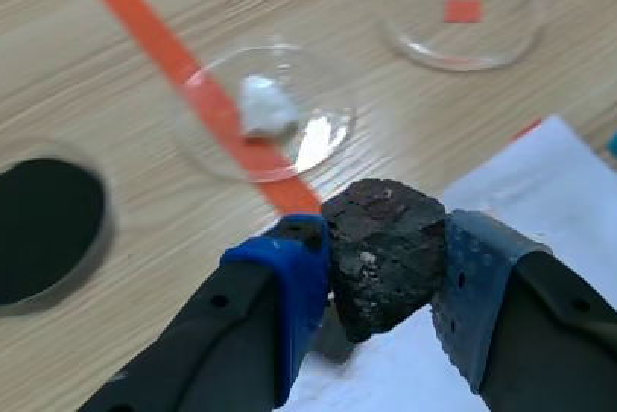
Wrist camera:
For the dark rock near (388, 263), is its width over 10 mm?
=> yes
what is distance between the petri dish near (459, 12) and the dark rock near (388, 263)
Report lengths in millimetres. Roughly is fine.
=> 261 mm
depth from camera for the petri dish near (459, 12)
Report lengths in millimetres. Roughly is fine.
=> 335 mm
